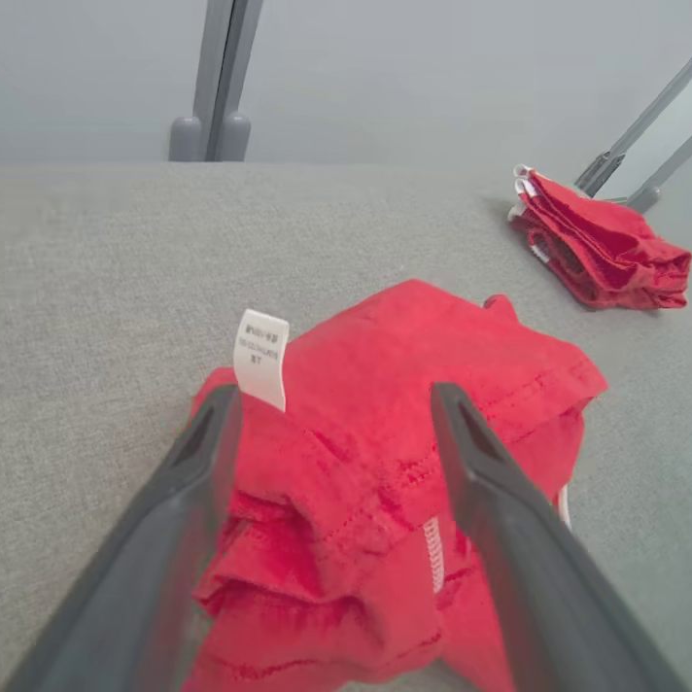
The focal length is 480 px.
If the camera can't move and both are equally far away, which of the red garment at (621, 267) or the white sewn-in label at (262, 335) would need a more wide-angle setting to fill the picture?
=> The red garment.
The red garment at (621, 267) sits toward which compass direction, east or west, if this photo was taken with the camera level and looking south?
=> West.
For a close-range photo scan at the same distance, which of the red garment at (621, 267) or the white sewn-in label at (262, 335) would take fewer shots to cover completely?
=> The white sewn-in label.
